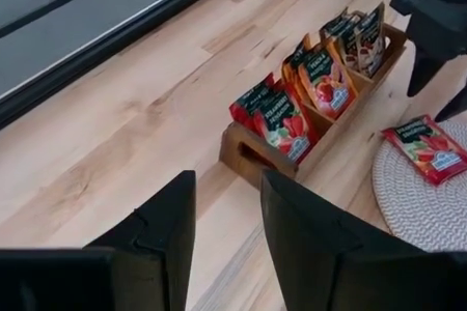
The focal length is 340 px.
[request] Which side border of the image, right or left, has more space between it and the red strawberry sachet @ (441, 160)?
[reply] Left
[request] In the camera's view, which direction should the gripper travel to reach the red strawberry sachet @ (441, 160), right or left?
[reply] Right
